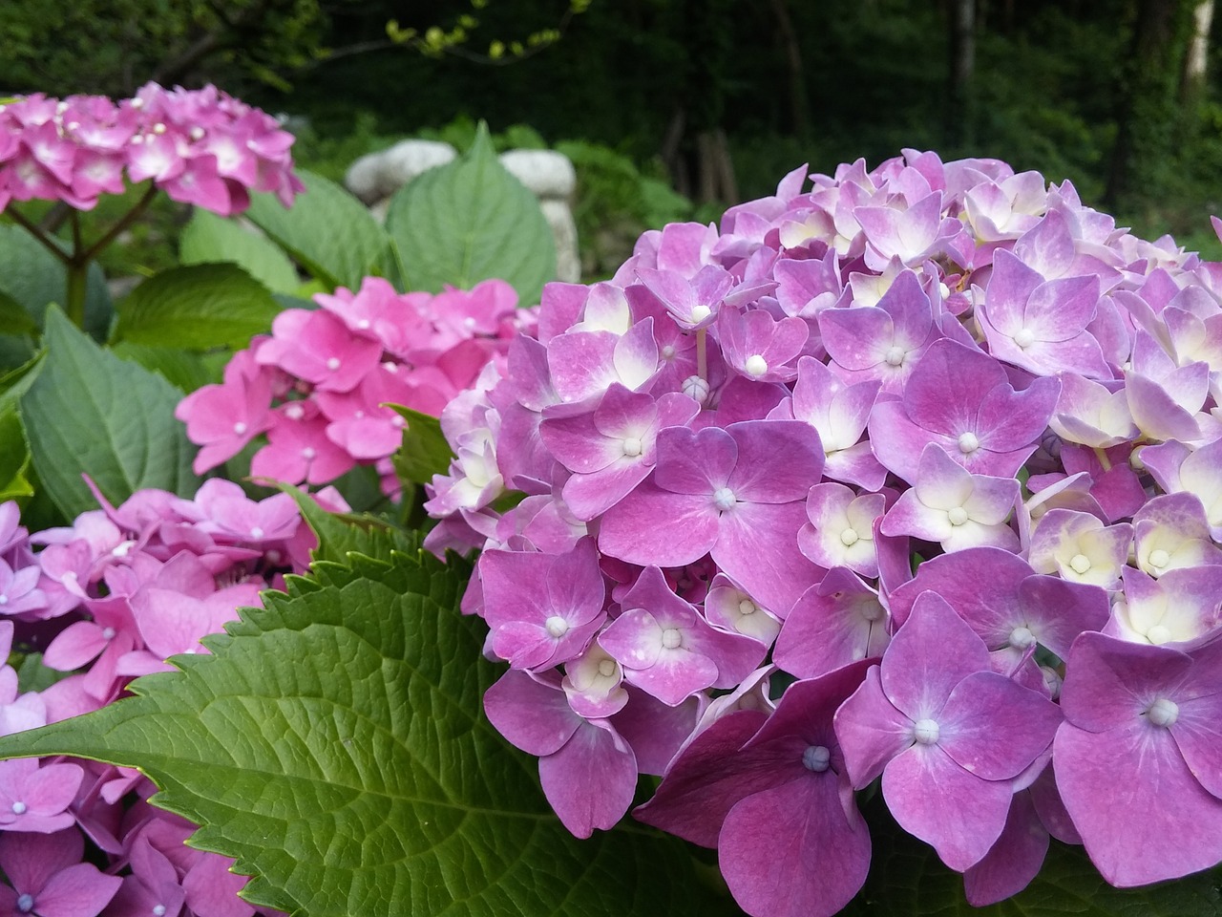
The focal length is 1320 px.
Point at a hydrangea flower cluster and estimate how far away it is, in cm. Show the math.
Location: (348, 378)
Opposite edges: (197, 444), (529, 312)
Span in the image = √((529 − 197)² + (444 − 312)²) = 357 px
Actual span ≈ 10.9 cm
Depth = focal length × actual span ÷ span in the image = 1320 × 10.9 ÷ 357 = 40.3 cm
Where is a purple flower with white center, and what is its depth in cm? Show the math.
Location: (943, 733)
Opposite edges: (916, 601), (970, 864)
Span in the image = √((970 − 916)² + (864 − 601)²) = 268 px
Actual span ≈ 4.8 cm
Depth = focal length × actual span ÷ span in the image = 1320 × 4.8 ÷ 268 = 23.6 cm
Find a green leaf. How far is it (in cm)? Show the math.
Location: (101, 423)
Opposite edges: (43, 340), (182, 494)
Span in the image = √((182 − 43)² + (494 − 340)²) = 207 px
Actual span ≈ 6.4 cm
Depth = focal length × actual span ÷ span in the image = 1320 × 6.4 ÷ 207 = 40.8 cm
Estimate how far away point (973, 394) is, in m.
0.258
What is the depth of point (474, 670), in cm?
30.6
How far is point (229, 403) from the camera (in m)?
0.403
